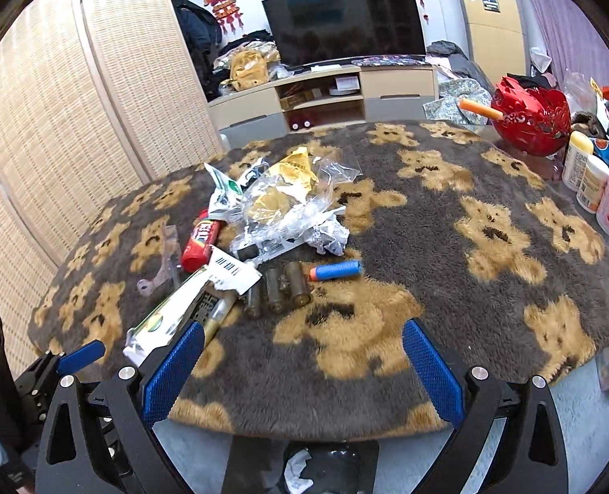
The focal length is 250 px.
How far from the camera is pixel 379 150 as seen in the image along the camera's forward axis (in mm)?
373

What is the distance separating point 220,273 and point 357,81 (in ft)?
4.864

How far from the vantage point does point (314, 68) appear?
128.4 centimetres

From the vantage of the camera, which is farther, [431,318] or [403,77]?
[403,77]

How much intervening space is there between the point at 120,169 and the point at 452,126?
95.9 centimetres

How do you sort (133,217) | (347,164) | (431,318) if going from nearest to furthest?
(431,318), (347,164), (133,217)

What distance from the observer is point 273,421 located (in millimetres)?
138

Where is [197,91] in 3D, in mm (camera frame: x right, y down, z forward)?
(-483, -718, 885)

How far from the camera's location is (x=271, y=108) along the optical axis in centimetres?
134.9

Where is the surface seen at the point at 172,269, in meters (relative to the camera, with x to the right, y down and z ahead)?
(-0.164, 0.028, 0.275)

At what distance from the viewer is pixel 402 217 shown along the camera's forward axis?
247 millimetres

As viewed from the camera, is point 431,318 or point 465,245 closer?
point 431,318

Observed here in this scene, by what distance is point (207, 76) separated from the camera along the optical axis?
4.558ft

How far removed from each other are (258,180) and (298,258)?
89 mm

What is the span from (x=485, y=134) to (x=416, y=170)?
27.7cm

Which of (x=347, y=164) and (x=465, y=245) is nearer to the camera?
(x=465, y=245)

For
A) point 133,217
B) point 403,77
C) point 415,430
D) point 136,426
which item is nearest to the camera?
point 136,426

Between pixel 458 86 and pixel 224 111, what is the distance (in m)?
1.539

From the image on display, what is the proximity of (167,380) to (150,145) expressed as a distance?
91.1cm

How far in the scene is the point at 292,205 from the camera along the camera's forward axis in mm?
225

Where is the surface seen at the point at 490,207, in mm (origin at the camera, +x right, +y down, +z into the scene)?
(218, -48, 226)

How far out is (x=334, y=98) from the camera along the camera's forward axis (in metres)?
1.326

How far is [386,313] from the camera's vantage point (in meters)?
0.177
